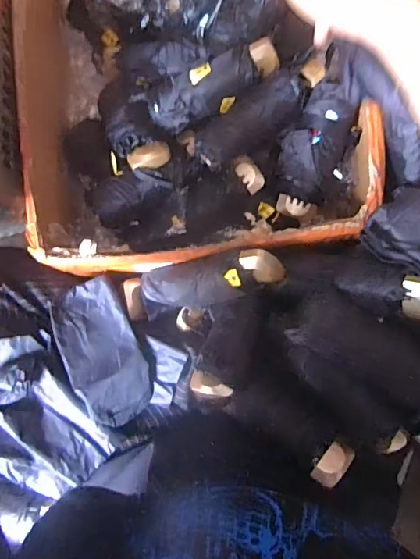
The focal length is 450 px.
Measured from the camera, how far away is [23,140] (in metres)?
0.50

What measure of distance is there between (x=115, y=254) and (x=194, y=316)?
122 millimetres

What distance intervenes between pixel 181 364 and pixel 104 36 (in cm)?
45.8

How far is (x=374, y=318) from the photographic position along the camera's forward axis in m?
0.46

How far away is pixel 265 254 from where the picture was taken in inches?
17.25

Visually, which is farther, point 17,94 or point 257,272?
point 17,94

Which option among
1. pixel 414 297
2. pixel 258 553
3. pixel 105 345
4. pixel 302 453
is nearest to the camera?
pixel 258 553

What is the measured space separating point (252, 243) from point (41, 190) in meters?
0.25

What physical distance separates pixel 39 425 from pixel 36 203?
0.25m

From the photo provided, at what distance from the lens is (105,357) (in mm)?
514

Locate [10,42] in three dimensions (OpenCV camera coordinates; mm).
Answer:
(-219, -260, 489)

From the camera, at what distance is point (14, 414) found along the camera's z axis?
1.581 ft

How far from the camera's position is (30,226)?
1.591 ft

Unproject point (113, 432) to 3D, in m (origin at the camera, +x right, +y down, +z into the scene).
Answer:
(-0.112, 0.177, 0.516)

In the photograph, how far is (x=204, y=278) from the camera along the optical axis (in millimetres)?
465

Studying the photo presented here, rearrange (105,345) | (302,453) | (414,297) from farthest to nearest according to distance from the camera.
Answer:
(105,345) → (302,453) → (414,297)

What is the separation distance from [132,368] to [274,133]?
331 mm

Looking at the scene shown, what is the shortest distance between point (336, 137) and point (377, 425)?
343 mm

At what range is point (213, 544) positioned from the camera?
29.3 cm

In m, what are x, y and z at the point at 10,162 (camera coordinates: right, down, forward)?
(-0.217, -0.127, 0.486)

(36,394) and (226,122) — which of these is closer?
(36,394)

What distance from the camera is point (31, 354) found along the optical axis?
0.49 meters

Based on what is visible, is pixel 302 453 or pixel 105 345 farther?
pixel 105 345
